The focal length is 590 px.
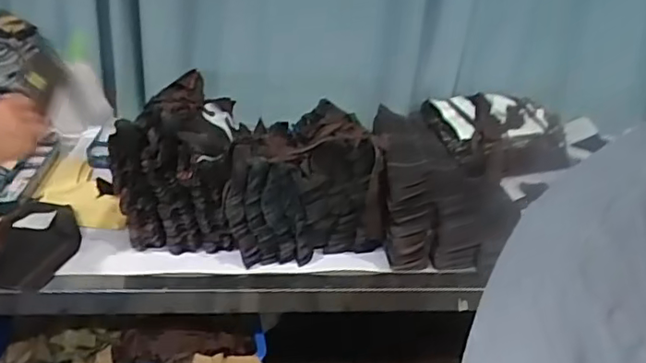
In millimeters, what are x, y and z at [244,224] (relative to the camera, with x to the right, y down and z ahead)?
(-134, 73, 995)

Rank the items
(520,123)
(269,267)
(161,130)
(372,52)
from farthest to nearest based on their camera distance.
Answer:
(372,52), (520,123), (269,267), (161,130)

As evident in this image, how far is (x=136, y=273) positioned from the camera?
1.00 m

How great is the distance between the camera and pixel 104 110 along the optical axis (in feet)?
3.55

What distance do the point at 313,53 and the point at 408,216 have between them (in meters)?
0.79

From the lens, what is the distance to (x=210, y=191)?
1000mm

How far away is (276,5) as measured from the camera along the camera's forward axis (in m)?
1.34

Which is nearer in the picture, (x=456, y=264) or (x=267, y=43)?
(x=456, y=264)

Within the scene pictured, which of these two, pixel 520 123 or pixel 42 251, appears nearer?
pixel 42 251

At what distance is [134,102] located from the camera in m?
1.71

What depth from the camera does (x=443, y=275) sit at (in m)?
1.05

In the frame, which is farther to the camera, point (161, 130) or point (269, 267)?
point (269, 267)

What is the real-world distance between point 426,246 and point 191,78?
1.801 ft

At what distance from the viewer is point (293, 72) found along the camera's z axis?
1.64m

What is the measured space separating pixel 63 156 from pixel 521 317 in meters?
1.28

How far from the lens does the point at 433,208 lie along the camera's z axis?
1010 millimetres

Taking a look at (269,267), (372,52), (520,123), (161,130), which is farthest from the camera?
(372,52)

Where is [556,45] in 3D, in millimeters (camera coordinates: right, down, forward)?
(685, -400, 1722)

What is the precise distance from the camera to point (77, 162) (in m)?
1.30

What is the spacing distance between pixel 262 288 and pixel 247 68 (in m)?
0.69

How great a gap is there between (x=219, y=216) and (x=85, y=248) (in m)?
0.24

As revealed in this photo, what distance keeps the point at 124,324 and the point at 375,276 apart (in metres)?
0.48

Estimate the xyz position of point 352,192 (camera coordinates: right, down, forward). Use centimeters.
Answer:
(5.3, 1.9, 103.0)
